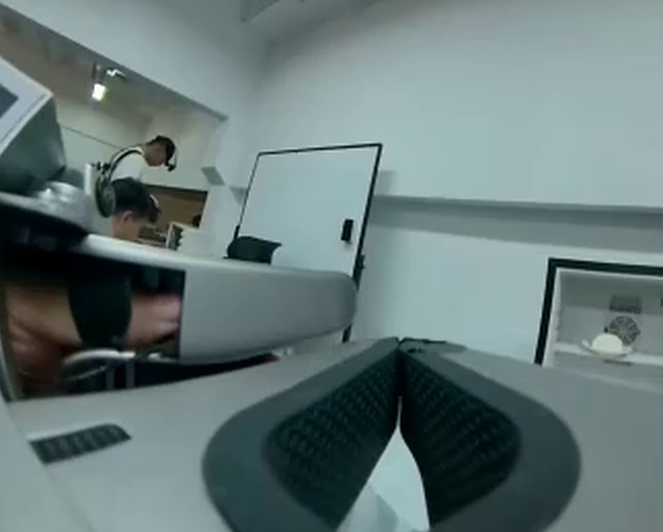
Operator: distance camera the pale plate @ (x=608, y=346)
Robot: approx. 57.1 cm
Operator: Is the spot at (x=452, y=187) nearer the camera than the spot at (x=510, y=187), or is it the reverse?
Robot: the spot at (x=510, y=187)
Operator: Depth reading at the spot at (x=154, y=278)?
Robot: approx. 7.9 cm
Operator: What's the distance from my viewpoint to the spot at (x=154, y=103)?
Robot: approx. 466.5 cm
Operator: Ranking the spot at (x=306, y=302) and the spot at (x=302, y=21) by distance from the camera, which comes out farther?
Robot: the spot at (x=302, y=21)
Operator: Determine whether the spot at (x=493, y=346) is located at a distance greater than 200 cm from the camera. True or false?
Robot: false
Operator: how far between the spot at (x=510, y=187) and the pale plate @ (x=608, y=346)
Robot: approx. 77.7 cm
